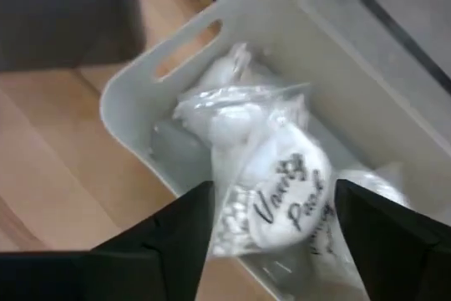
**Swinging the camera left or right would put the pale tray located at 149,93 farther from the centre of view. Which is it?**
right

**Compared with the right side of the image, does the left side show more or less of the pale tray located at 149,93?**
more

